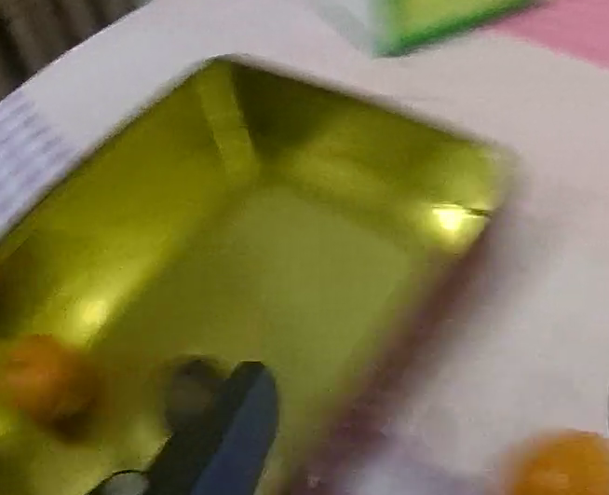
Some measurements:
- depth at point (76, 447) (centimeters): 21.5
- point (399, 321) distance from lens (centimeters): 16.8
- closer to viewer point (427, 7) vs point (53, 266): point (53, 266)
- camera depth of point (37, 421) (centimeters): 21.0
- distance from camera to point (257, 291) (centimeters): 24.5
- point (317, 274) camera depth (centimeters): 24.2
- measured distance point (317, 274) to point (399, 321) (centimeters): 7.9
